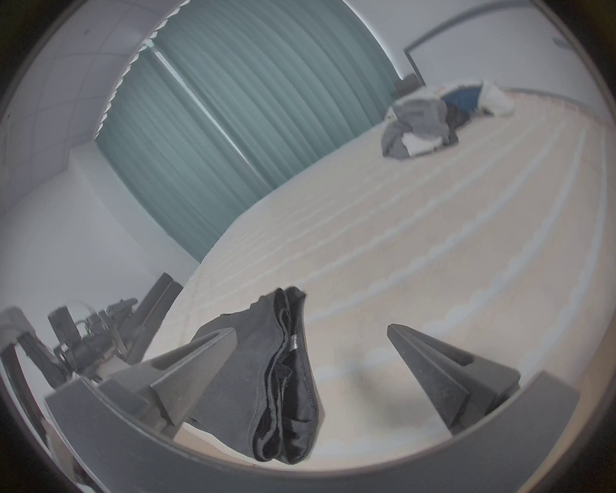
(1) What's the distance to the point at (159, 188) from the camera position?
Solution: The camera is separated from the point at (159, 188) by 157.4 centimetres.
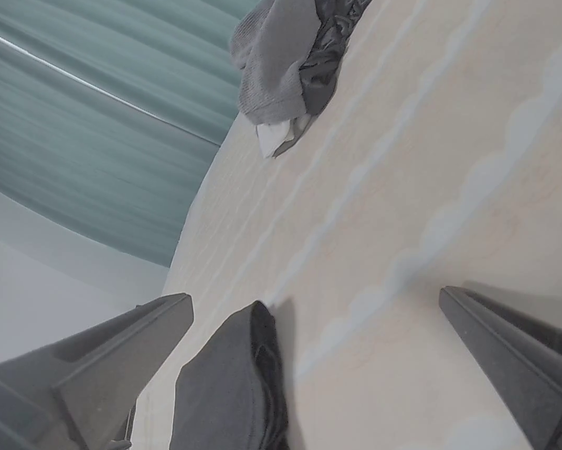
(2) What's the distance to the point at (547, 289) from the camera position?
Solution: The camera is separated from the point at (547, 289) by 6.3 centimetres.
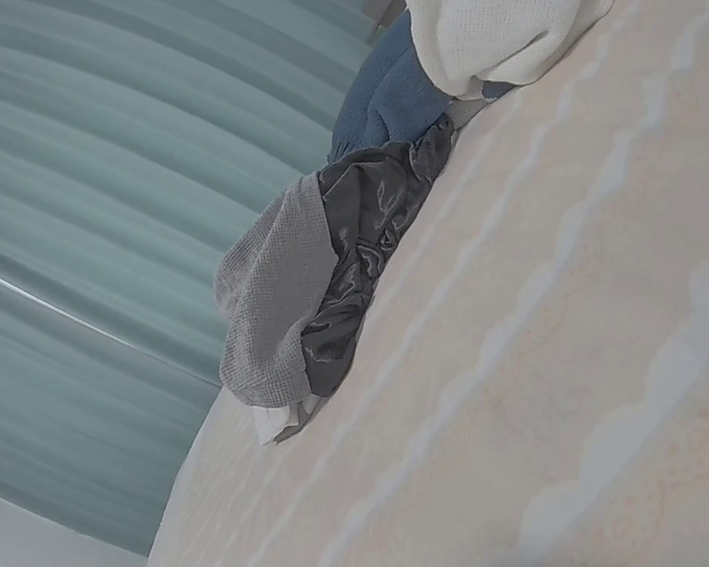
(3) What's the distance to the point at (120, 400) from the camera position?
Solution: The camera is separated from the point at (120, 400) by 171.5 centimetres.
